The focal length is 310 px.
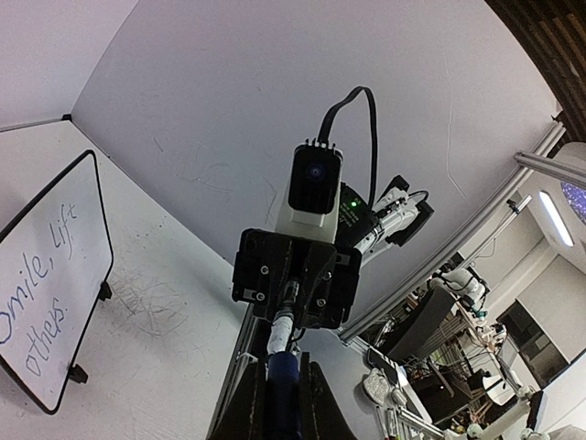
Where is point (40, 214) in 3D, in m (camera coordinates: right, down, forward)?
(-0.254, 0.000, 0.256)

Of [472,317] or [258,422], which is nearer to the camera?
[258,422]

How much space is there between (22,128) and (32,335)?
585 millimetres

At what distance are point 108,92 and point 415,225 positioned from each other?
818 millimetres

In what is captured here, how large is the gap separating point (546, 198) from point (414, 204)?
4.395 metres

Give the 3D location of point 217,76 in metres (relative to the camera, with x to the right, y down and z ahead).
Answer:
(-0.162, -0.329, 0.686)

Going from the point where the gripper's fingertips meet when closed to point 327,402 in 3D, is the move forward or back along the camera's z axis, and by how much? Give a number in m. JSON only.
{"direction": "back", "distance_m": 0.028}

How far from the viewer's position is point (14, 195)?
419 millimetres

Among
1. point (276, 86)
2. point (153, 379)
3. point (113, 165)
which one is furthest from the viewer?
point (113, 165)

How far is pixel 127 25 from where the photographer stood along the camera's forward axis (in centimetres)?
65.5

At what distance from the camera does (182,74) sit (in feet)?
2.266

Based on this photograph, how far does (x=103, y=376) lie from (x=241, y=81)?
0.655 m

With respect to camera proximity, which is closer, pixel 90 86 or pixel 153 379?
pixel 153 379

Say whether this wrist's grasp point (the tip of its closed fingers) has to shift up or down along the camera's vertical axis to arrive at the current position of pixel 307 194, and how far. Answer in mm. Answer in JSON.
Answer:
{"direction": "up", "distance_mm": 66}

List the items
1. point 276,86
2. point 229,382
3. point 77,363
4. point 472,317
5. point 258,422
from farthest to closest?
point 472,317 > point 276,86 > point 229,382 > point 77,363 > point 258,422

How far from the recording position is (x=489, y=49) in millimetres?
587

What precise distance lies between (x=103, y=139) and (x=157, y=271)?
44.5 centimetres

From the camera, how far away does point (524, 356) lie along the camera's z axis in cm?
360.2

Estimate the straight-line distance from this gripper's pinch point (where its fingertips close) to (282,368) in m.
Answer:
0.004

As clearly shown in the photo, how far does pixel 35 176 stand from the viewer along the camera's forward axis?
0.491 meters

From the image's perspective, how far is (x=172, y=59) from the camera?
2.229 ft

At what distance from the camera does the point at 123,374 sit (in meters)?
0.370

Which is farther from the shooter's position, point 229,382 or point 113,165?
point 113,165

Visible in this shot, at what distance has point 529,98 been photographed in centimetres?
60.9

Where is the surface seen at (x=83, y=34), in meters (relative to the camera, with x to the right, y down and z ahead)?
(-0.486, -0.433, 0.557)

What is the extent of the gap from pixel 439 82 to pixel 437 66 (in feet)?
0.133

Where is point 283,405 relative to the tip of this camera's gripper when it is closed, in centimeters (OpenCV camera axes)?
(-0.1, 0.2, -1.7)
